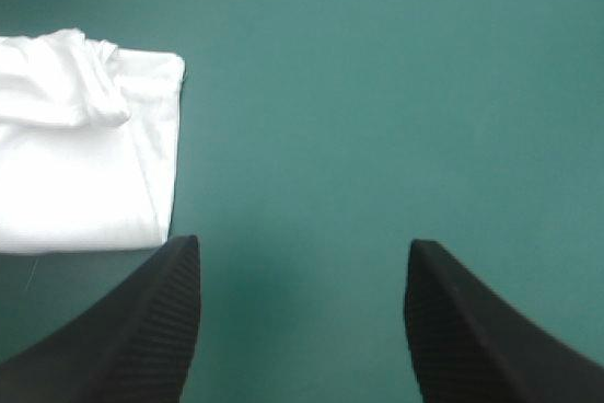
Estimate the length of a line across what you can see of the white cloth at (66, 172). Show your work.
Physical size ≈ 13.1 cm
Endpoints: (66, 30), (66, 250)
Size in pixels = 250 - 30 = 220 px
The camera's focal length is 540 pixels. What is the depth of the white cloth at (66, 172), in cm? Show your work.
Depth = focal length × physical size / size in pixels = 540 × 13.1 / 220 = 32.2 cm
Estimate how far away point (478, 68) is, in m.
0.36
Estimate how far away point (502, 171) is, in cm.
34.4
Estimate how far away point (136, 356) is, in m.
0.08
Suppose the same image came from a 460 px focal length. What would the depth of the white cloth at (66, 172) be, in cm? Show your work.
Depth = focal length × physical size / size in pixels = 460 × 13.1 / 220 = 27.4 cm
